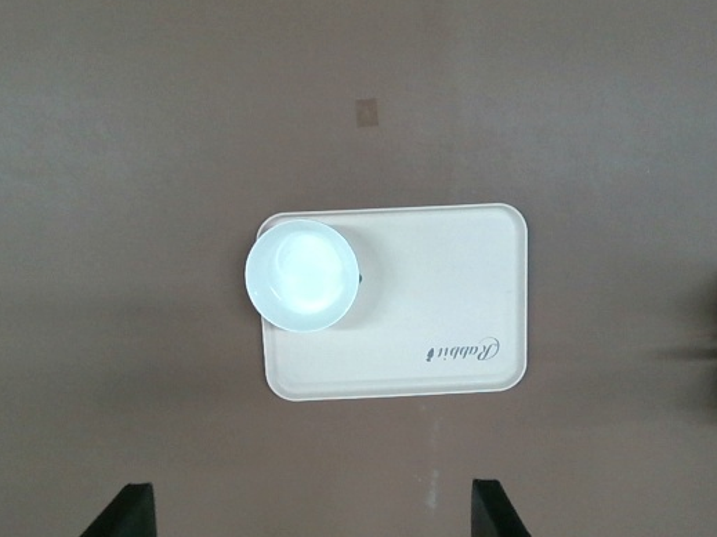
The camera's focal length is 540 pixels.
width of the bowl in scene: 0.122m
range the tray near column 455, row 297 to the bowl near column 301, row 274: 0.178m
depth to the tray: 0.619m
